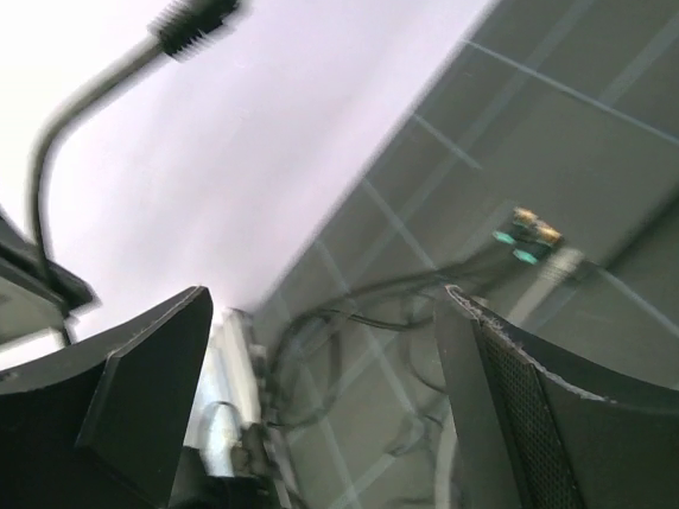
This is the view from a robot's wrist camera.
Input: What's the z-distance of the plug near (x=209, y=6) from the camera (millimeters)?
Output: It's 147mm away.
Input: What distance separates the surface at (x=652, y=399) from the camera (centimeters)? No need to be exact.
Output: About 6cm from the camera.
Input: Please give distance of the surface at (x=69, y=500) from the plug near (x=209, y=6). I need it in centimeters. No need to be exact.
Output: Roughly 14cm.
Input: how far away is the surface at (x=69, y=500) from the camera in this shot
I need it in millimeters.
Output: It's about 73mm away.
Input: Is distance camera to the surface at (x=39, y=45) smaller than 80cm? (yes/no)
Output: yes
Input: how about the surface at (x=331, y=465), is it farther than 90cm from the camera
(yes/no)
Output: no
